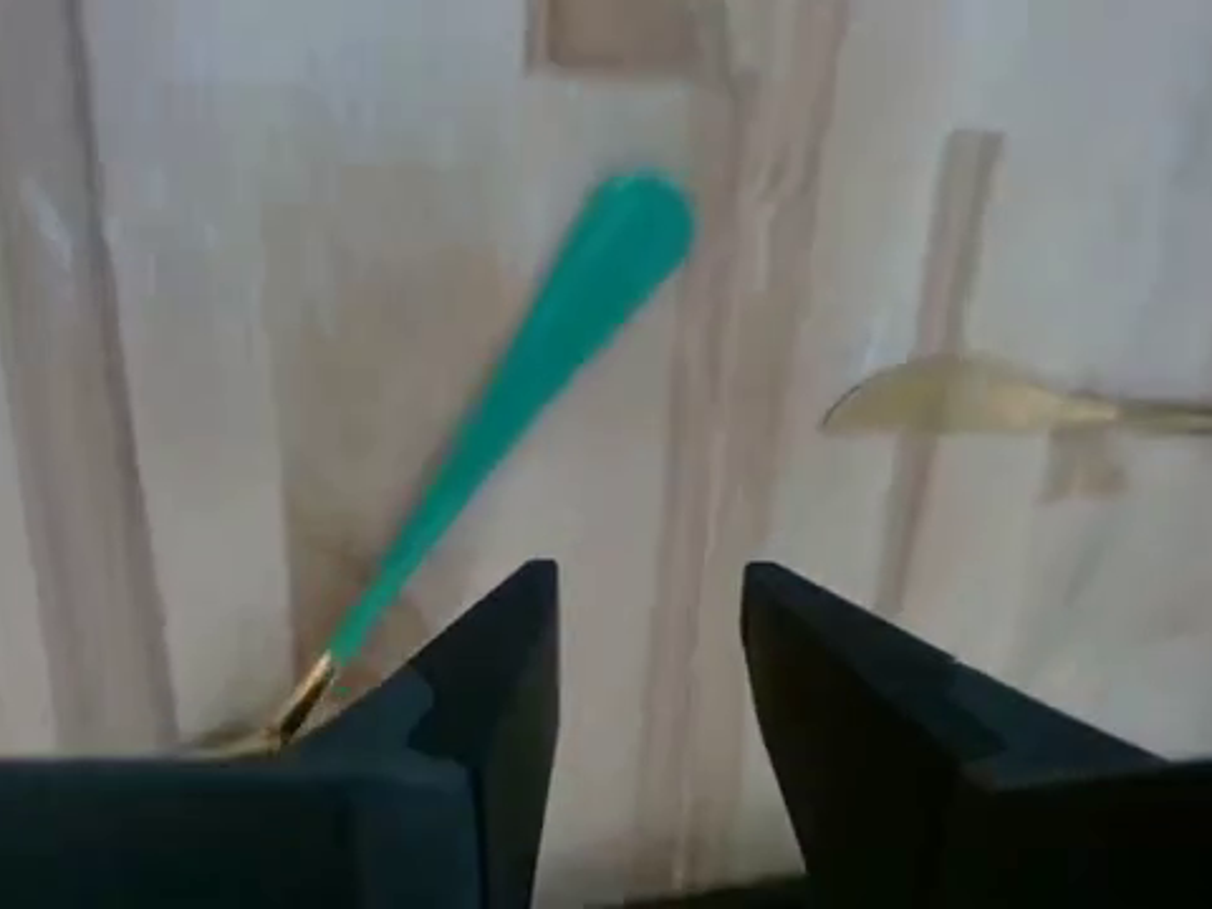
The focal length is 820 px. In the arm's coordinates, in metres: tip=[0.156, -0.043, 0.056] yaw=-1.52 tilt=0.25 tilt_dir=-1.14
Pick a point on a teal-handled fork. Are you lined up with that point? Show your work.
Teal-handled fork: at (511, 407)
Going straight down, the gripper lands at: (567, 476)
Error right in the image ≈ -0.012 m
Error up in the image ≈ 0.016 m
Image right, in the arm's axes = (cos(yaw), sin(yaw)) = (cos(-1.52), sin(-1.52)) = (0.051, -0.999)
Image up, in the arm's axes = (-sin(yaw), cos(yaw)) = (0.999, 0.051)
Move = error right * image right + error up * image up = -0.012 * (0.051, -0.999) + 0.016 * (0.999, 0.051) = (0.015, 0.013) m
New position = tip + move = (0.156, -0.043) + (0.015, 0.013) = (0.171, -0.030) m
Length of the move = sqrt(0.015^2 + 0.013^2) = 0.01985 m
Lined up (within 0.02 m)? 0.01985 < 0.02, so yes
